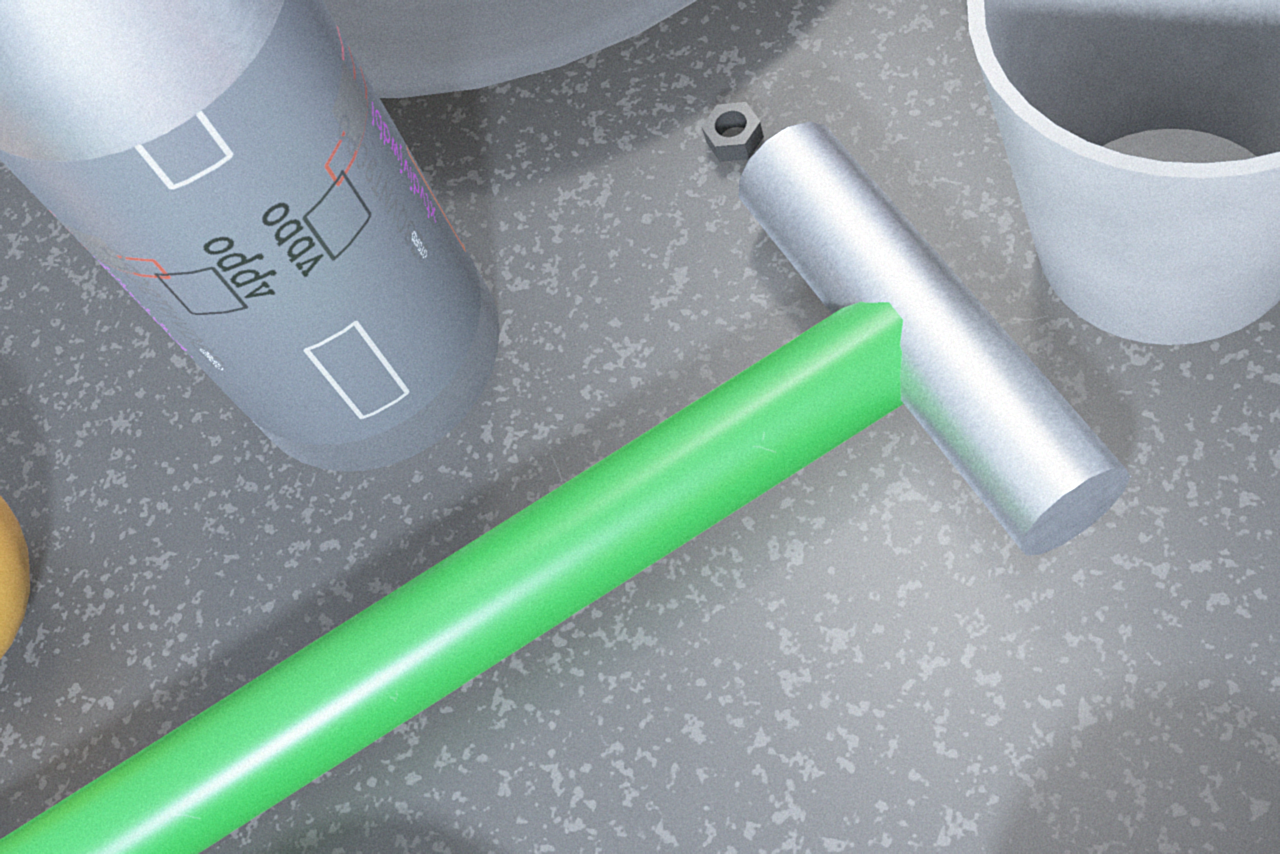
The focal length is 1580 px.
Relative to the camera, the nut at pixel column 730, row 120 sits at a depth of 39.8 cm.
Point column 526, row 366 is more remote from the camera than the hammer at pixel column 639, row 510 by 5.1 cm.
The straight-line distance between the hammer at pixel column 639, row 510 and the nut at pixel column 730, row 120 is 11.8 cm.
The distance from the camera to point column 567, row 709 is 34.1 cm.
Point column 55, row 75 sits 25.1 cm from the camera.
The camera is separated from point column 304, row 193 by 29.8 cm.
The range from the camera to point column 134, row 251 is 29.6 cm.
